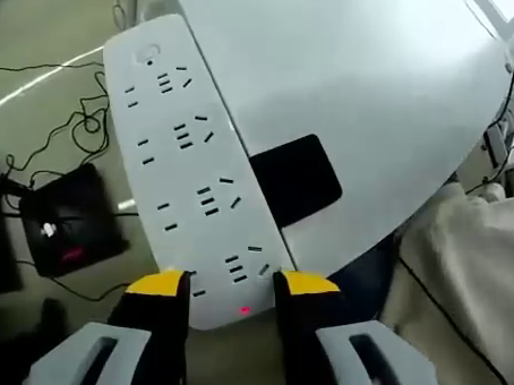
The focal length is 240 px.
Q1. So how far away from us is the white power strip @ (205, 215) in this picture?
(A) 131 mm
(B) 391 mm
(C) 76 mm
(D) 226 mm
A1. (A)

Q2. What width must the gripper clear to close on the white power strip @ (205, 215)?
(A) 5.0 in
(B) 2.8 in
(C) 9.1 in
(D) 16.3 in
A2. (B)

